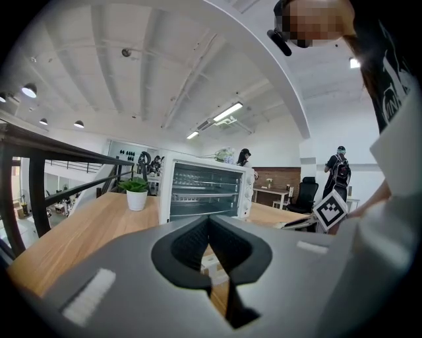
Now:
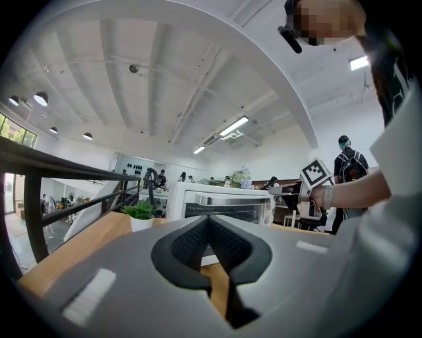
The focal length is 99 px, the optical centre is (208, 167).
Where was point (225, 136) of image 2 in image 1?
[219, 122]
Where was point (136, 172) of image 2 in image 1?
[129, 159]
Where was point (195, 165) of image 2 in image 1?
[188, 150]
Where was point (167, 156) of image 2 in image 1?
[160, 141]
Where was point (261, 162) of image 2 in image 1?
[253, 149]
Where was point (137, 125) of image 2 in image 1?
[129, 110]
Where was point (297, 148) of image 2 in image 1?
[289, 137]
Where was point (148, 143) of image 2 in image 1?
[141, 128]
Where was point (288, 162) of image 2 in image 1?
[279, 151]
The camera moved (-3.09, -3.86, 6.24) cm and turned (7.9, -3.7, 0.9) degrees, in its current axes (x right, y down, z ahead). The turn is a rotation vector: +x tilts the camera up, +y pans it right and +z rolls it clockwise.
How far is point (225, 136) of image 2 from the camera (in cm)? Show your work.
Same point in image 1: (219, 122)
Lens distortion: small
With the camera's turn undone = (219, 122) rotated by (-7.9, 3.7, -0.9) degrees = (224, 137)
Parallax in x = 224 - 225 = -1 px, too small to triangulate
Depth by eye ~ 343.4 cm
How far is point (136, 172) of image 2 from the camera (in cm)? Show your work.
Same point in image 1: (129, 159)
Lens distortion: too large to triangulate
Depth by eye ~ 525.0 cm
